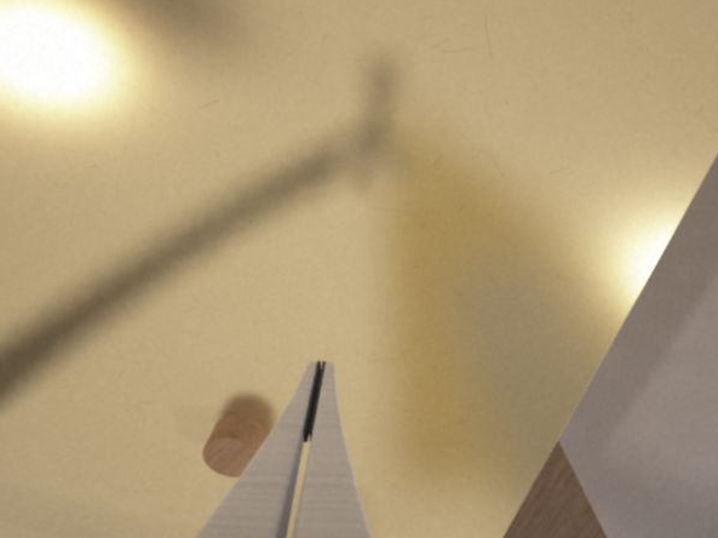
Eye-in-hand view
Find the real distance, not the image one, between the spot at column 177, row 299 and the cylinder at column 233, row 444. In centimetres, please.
Approximately 10.8 centimeters

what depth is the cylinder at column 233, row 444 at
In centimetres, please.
Approximately 26.9 centimeters

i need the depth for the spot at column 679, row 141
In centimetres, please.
Approximately 19.1 centimeters

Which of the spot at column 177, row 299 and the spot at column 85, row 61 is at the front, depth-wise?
The spot at column 85, row 61

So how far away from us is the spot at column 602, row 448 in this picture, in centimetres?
Approximately 61.0 centimeters

